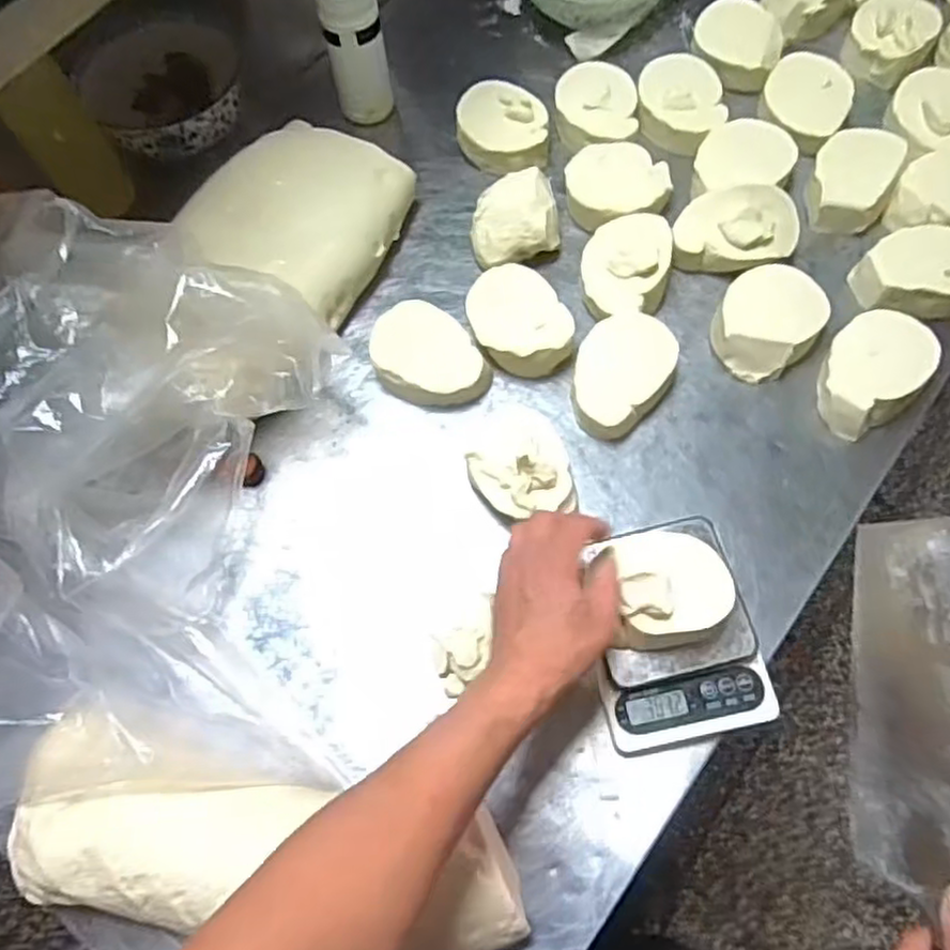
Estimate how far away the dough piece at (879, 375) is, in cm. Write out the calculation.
Opposite edges: (822, 420), (921, 321)
True size: about 13.1 cm
Size in the image = sqrt((921 - 822)^2 + (420 - 321)^2) = 140 px
Focal length: about 750 px
Depth = focal length * true size / size in the image = 750 * 13.1 / 140 = 70.2 cm
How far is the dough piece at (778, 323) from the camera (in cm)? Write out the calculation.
Opposite edges: (811, 278), (723, 365)
True size: about 12.1 cm
Size in the image = sqrt((811 - 723)^2 + (365 - 278)^2) = 124 px
Depth = focal length * true size / size in the image = 750 * 12.1 / 124 = 73.2 cm
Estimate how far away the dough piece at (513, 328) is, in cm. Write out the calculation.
Opposite edges: (481, 274), (557, 369)
True size: about 12.0 cm
Size in the image = sqrt((557 - 481)^2 + (369 - 274)^2) = 122 px
Depth = focal length * true size / size in the image = 750 * 12.0 / 122 = 73.8 cm
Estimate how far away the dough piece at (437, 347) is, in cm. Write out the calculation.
Opposite edges: (371, 363), (489, 363)
True size: about 11.4 cm
Size in the image = 489 - 371 = 118 px
Depth = focal length * true size / size in the image = 750 * 11.4 / 118 = 72.5 cm
